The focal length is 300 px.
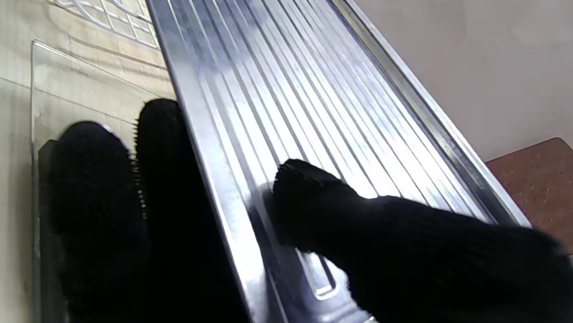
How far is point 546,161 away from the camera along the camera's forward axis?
0.404 metres

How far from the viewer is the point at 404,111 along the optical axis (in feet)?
0.601

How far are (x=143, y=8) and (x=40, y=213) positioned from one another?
25.1cm

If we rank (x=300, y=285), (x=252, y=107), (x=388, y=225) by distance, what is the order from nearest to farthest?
(x=388, y=225) → (x=300, y=285) → (x=252, y=107)

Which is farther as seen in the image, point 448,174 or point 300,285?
point 448,174

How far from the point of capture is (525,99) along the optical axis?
43.6cm

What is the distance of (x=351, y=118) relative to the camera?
162mm

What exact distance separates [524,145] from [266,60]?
1.457 ft

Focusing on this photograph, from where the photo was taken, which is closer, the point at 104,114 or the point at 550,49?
the point at 104,114

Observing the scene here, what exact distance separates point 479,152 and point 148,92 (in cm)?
45.8

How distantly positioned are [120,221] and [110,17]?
0.940 ft

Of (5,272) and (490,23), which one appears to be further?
(490,23)

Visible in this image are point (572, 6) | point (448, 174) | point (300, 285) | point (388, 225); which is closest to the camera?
point (388, 225)

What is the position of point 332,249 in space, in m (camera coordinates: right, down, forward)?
(0.012, 0.024, 0.080)

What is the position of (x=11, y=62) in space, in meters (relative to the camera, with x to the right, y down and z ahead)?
(-0.171, -0.061, 0.195)

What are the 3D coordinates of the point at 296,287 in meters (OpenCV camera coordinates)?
(0.003, 0.041, 0.097)

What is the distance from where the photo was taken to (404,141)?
167mm

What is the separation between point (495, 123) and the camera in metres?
0.451

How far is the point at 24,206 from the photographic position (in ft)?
0.550

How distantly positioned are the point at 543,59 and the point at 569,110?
84 mm

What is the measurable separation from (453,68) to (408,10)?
0.455 feet

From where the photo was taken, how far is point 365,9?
587 millimetres

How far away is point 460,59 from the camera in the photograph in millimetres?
491
